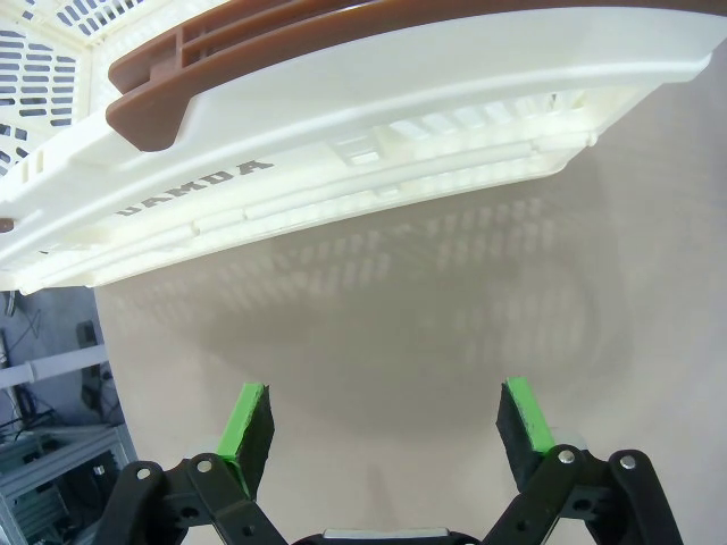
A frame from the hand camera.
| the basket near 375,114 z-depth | 0.092 meters. |
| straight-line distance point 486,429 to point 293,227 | 0.183 meters. |
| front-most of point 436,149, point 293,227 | Point 436,149. |
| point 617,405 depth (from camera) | 0.235 meters. |
